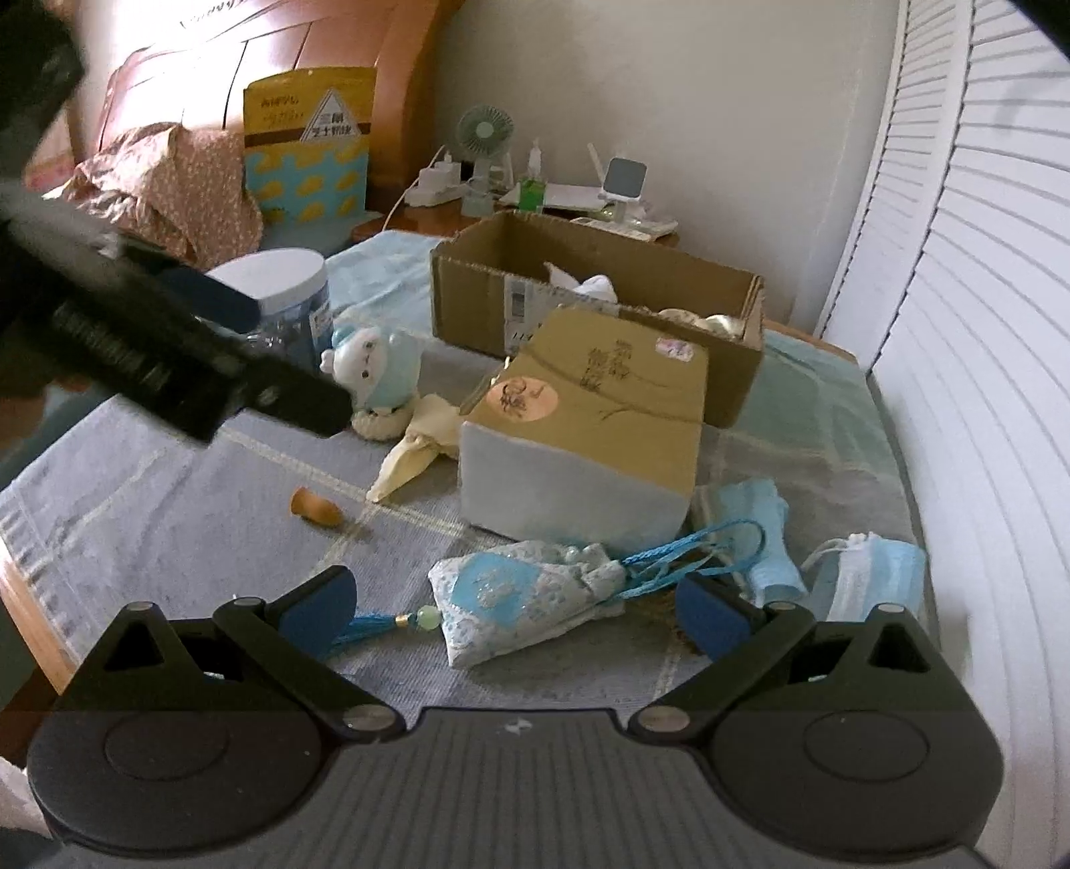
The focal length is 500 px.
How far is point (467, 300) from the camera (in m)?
0.323
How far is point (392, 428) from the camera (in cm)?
27.1
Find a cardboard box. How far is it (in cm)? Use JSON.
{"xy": [492, 291], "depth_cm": 31.0}
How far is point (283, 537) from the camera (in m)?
0.218
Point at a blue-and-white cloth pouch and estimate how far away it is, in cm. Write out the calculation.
Pixel: (514, 595)
Opposite edges: (442, 617), (625, 572)
Apparent size = sqrt((625 - 442)^2 + (617 - 572)^2) = 188 px
Real size ≈ 7.4 cm
Distance from the camera = focal length * real size / apparent size = 500 * 7.4 / 188 = 19.7 cm
